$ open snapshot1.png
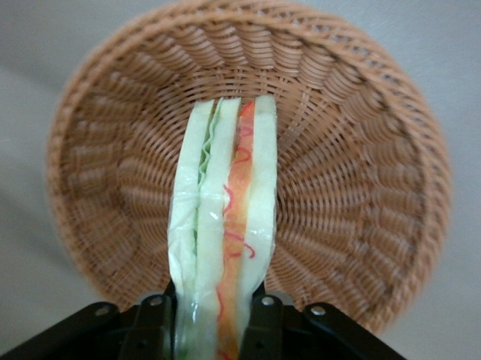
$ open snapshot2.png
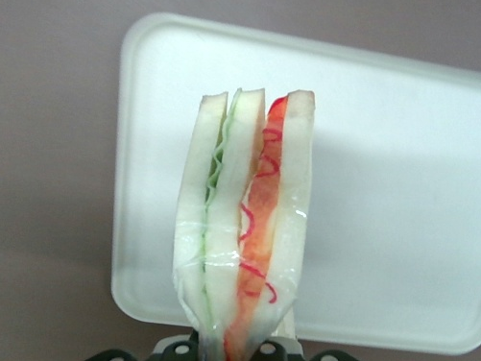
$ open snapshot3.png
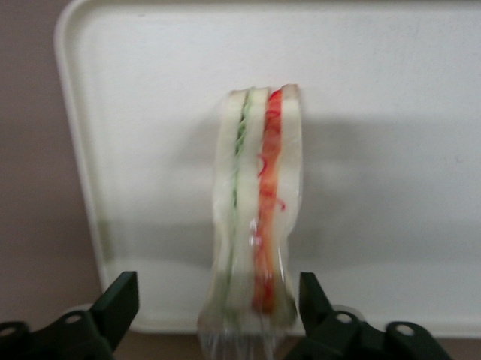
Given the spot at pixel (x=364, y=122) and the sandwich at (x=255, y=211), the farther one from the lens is the spot at pixel (x=364, y=122).
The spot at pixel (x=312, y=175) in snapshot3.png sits 0.218 metres from the camera.
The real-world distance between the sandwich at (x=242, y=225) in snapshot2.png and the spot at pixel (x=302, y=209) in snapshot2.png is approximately 0.022 metres.
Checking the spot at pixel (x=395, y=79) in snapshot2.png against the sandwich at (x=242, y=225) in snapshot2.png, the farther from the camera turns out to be the spot at pixel (x=395, y=79) in snapshot2.png.
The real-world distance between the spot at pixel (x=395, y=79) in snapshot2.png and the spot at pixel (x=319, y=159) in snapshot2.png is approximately 0.090 metres.
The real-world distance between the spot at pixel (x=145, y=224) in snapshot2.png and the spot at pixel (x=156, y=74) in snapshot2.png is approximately 0.128 metres.
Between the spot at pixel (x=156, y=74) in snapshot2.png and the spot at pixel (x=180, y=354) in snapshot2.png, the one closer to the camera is the spot at pixel (x=180, y=354) in snapshot2.png.
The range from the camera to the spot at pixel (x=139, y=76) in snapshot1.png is 0.207 metres.
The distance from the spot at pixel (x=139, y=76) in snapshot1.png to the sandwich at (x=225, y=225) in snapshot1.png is 0.137 metres.
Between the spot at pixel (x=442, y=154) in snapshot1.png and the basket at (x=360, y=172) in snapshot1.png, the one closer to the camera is the spot at pixel (x=442, y=154) in snapshot1.png.
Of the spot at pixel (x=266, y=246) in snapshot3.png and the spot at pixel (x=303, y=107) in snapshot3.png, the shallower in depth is the spot at pixel (x=266, y=246) in snapshot3.png.
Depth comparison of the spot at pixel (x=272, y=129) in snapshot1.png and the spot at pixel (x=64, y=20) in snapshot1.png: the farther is the spot at pixel (x=64, y=20) in snapshot1.png.
